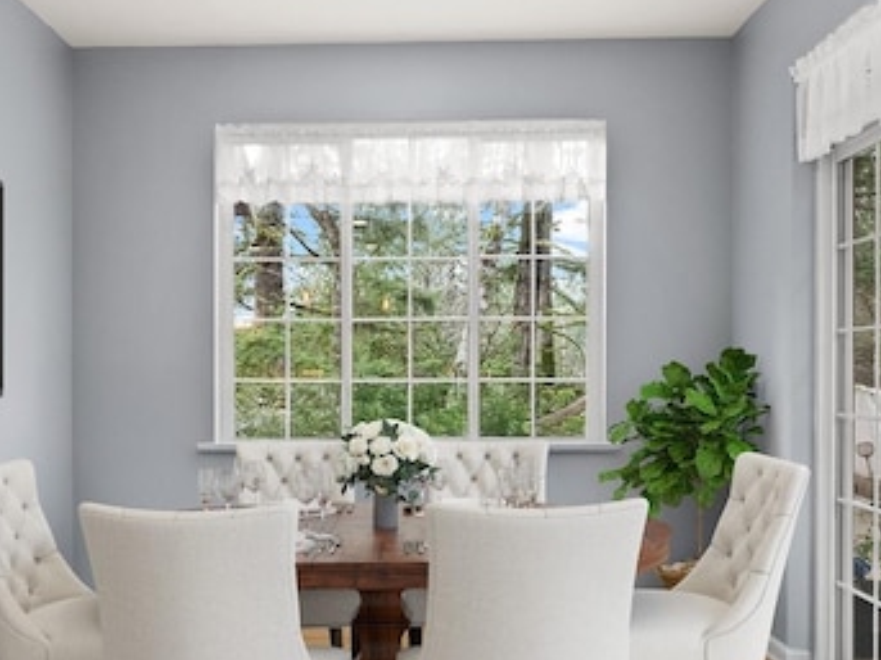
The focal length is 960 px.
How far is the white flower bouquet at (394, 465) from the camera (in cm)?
299.6
